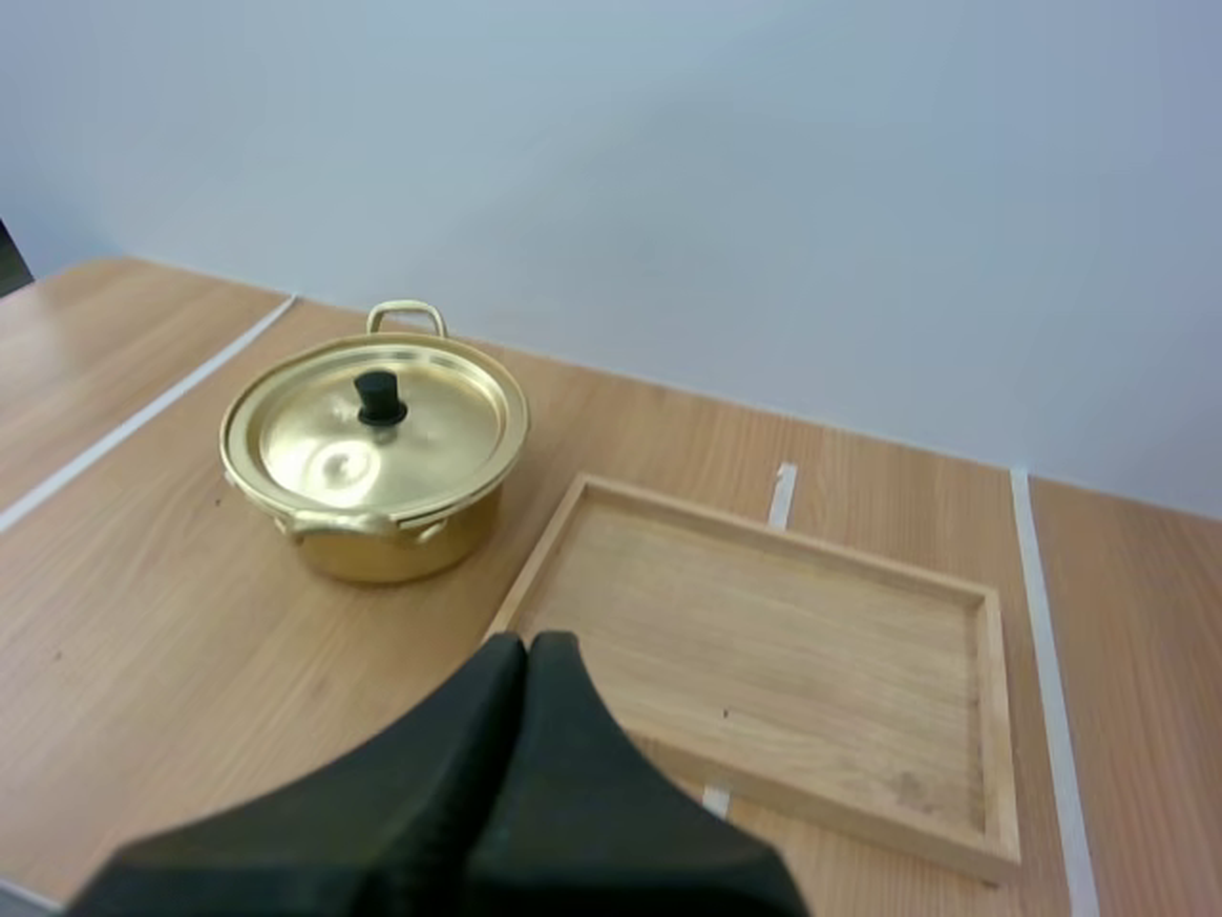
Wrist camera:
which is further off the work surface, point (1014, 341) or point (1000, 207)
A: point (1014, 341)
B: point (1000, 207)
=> B
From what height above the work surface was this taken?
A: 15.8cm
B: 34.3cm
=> B
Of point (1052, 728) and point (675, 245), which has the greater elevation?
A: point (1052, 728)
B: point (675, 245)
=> B
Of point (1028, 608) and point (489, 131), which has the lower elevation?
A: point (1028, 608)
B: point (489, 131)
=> A
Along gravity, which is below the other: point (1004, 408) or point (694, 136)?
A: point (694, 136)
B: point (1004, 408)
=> B
